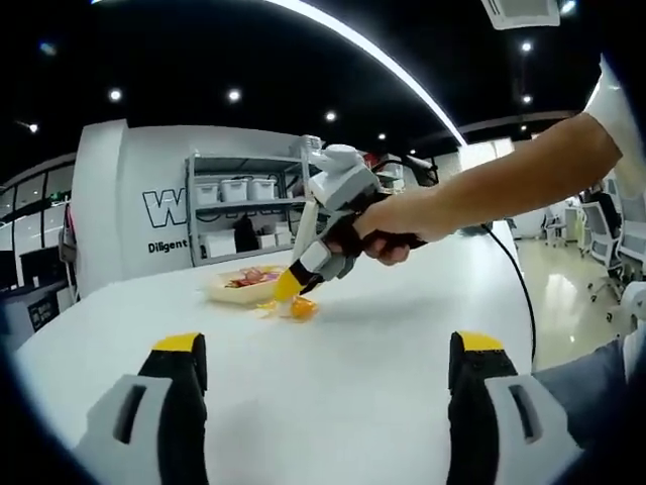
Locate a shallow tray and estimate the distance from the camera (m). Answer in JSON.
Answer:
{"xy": [217, 291], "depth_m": 0.328}

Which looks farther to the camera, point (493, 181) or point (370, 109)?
point (370, 109)

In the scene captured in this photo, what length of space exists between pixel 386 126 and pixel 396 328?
4.676 metres

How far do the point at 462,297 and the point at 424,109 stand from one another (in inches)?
172.62

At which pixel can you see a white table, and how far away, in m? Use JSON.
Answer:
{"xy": [404, 333], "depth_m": 0.184}

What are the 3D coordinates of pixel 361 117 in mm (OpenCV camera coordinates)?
(642, -2362, 3510)

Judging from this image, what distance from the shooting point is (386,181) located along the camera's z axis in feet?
14.076

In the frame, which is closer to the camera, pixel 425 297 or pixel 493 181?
pixel 493 181

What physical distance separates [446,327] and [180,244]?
274.2cm

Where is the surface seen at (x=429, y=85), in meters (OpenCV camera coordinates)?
(1.624, -2.513, 2.431)

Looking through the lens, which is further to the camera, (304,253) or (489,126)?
(489,126)

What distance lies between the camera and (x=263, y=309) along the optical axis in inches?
12.03

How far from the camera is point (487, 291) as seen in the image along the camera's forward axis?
0.227 metres

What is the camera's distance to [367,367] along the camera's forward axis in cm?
14.4

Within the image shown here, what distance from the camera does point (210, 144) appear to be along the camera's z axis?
243.2 centimetres

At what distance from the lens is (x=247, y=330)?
232 mm

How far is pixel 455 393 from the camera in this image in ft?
0.189

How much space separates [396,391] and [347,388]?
34mm

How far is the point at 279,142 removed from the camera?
3225mm
